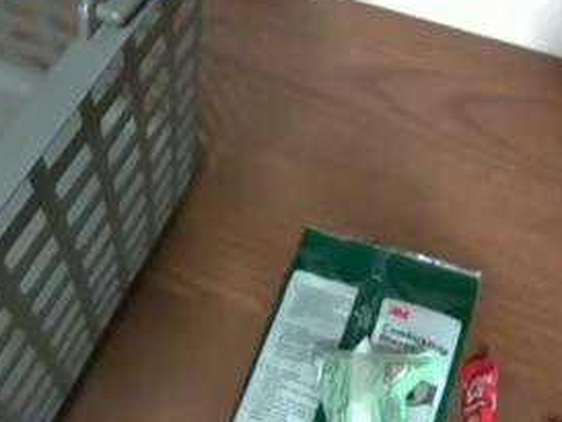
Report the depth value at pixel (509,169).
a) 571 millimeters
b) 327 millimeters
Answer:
a
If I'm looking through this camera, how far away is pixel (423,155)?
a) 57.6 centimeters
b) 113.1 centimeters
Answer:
a
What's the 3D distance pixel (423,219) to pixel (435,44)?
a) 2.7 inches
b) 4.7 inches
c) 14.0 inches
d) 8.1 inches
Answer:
d
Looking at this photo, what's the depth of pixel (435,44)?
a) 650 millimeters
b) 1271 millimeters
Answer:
a
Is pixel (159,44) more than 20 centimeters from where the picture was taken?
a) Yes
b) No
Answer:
a
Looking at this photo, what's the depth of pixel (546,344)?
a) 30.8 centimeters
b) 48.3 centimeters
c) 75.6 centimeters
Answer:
b
